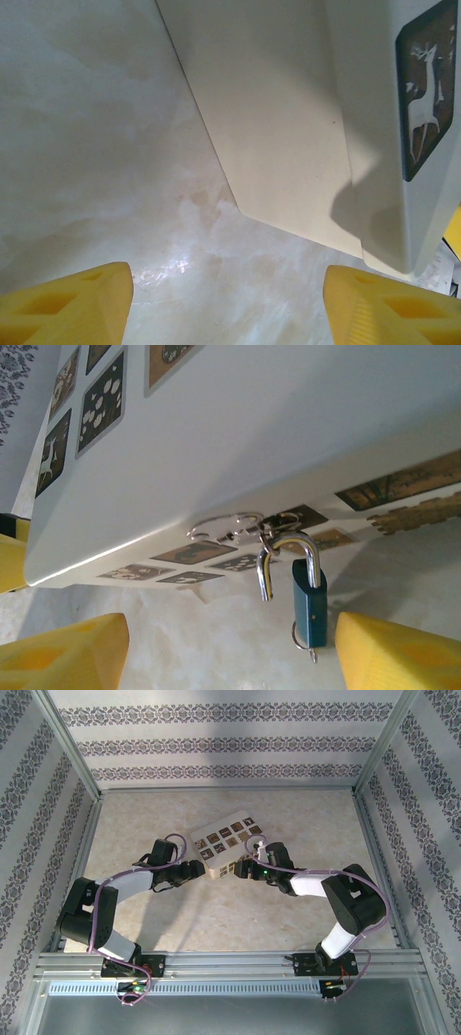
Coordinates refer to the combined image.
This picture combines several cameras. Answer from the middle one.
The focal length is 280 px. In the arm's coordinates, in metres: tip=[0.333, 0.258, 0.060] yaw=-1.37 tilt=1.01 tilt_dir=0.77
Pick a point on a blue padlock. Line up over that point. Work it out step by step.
Blue padlock: at (309, 608)
Going straight down, the gripper lands at: (301, 625)
Gap right in the picture ~ 0.020 m
Gap up in the picture ~ 0.006 m
Picture right, in the arm's axes = (cos(yaw), sin(yaw)) = (cos(-1.37), sin(-1.37)) = (0.199, -0.980)
Picture up, in the arm's axes = (-sin(yaw), cos(yaw)) = (0.980, 0.199)
Move = gap right * picture right + gap up * picture up = 0.020 * (0.199, -0.980) + 0.006 * (0.980, 0.199) = (0.010, -0.018) m
New position = tip + move = (0.333, 0.258) + (0.010, -0.018) = (0.343, 0.240) m
Distance to move = sqrt(0.010**2 + (-0.018)**2) = 0.021 m
Lined up before moving (within 0.02 m)? 0.021 >= 0.02, so no
